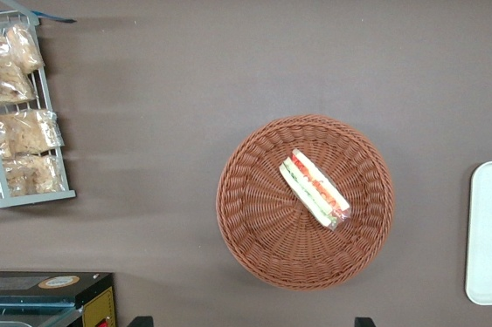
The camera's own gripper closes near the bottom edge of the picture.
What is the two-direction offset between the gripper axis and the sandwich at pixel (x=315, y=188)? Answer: right 0.064 m, then up 0.032 m
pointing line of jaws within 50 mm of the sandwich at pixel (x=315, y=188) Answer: no
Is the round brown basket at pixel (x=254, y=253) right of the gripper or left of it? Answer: left
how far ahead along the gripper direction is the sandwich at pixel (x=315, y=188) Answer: around 0.355 m
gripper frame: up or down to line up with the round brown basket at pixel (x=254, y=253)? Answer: down
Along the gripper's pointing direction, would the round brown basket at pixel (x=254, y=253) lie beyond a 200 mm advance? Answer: yes
